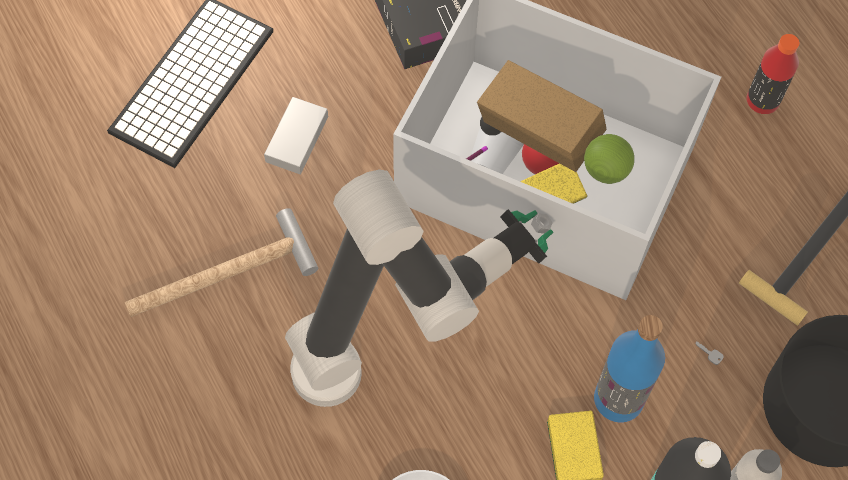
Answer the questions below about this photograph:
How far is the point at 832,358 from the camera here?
2158 millimetres

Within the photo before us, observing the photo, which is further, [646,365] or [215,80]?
[215,80]

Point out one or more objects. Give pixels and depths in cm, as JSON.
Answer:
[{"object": "keyboard", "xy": [190, 82], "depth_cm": 233.4}, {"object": "bottle", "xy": [758, 466], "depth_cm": 192.6}]

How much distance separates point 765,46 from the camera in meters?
2.396

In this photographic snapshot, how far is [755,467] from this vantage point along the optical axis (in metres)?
1.939

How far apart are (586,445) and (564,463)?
0.141ft

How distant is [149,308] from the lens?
7.102ft

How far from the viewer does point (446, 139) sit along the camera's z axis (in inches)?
90.88

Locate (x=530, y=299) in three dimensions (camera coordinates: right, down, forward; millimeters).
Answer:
(165, 92, 2195)

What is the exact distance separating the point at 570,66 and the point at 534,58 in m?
0.064

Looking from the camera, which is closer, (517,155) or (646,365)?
(646,365)

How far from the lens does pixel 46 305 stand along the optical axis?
217.9cm

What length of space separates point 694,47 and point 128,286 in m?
1.019

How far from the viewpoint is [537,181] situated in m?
2.192

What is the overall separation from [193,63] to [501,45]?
512 millimetres

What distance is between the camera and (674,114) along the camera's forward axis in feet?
7.347

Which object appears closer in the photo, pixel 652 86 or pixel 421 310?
pixel 421 310

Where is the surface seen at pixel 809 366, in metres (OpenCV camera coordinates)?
(0.587, 0.193, 2.152)
